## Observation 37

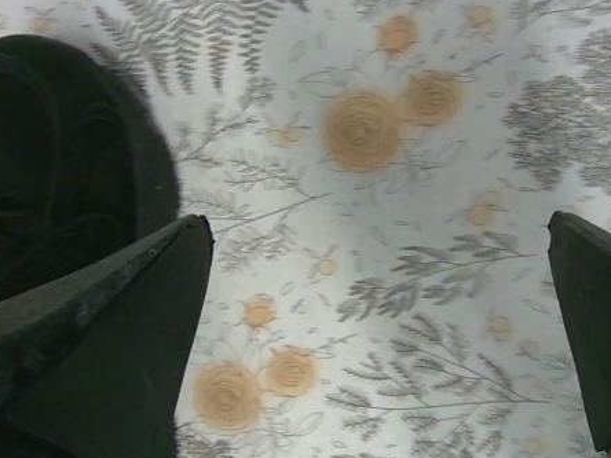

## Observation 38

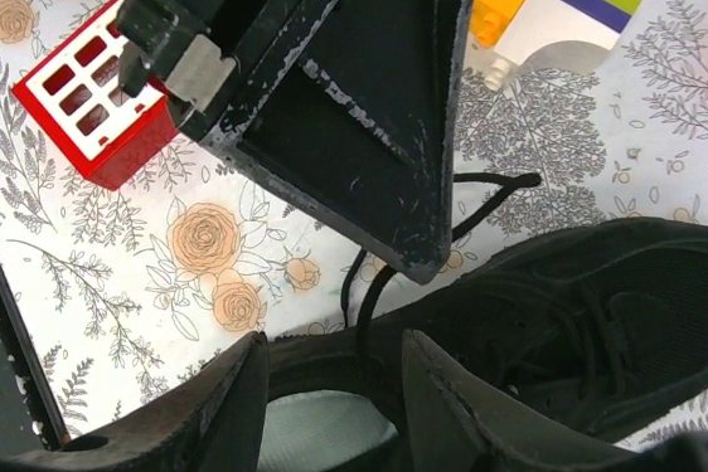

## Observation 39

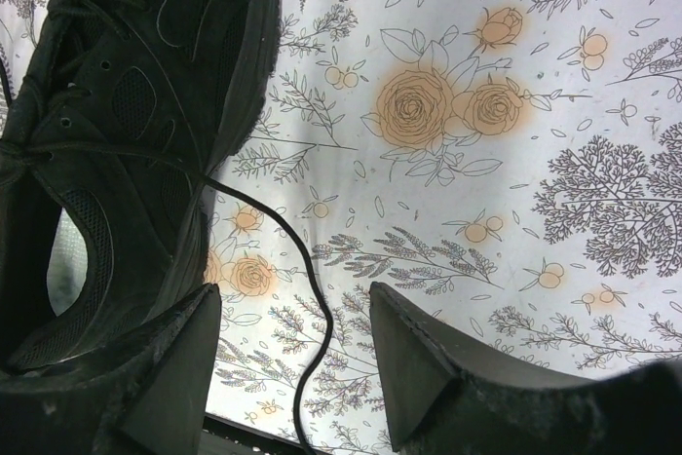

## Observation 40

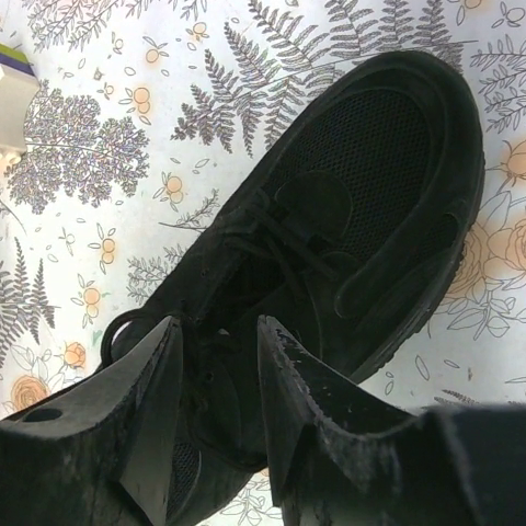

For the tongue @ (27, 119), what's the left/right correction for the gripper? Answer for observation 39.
left by 11.1 centimetres
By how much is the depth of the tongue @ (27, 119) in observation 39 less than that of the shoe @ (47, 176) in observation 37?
9.6 centimetres
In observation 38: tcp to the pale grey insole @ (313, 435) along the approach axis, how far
1.8 centimetres
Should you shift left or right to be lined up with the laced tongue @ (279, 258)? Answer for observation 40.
right
